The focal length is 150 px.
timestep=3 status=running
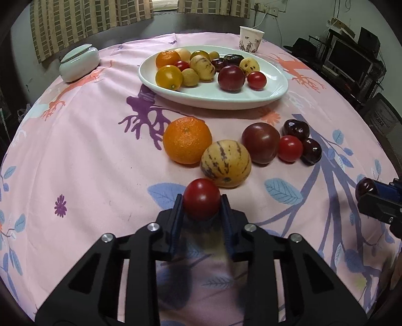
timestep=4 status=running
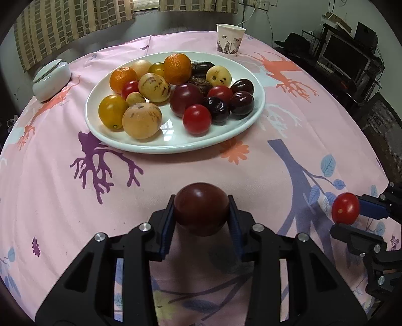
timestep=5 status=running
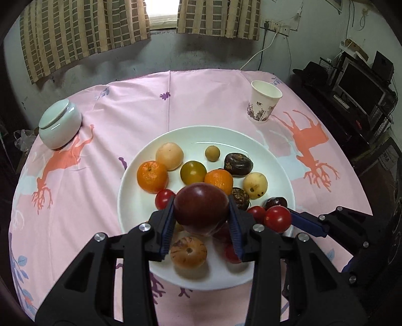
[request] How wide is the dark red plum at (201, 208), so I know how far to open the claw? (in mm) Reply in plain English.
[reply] 37 millimeters, roughly.
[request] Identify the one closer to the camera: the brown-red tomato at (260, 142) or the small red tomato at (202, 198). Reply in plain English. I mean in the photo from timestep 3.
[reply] Closer: the small red tomato
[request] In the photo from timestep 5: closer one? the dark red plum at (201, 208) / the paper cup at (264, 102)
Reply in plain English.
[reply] The dark red plum is closer to the camera.
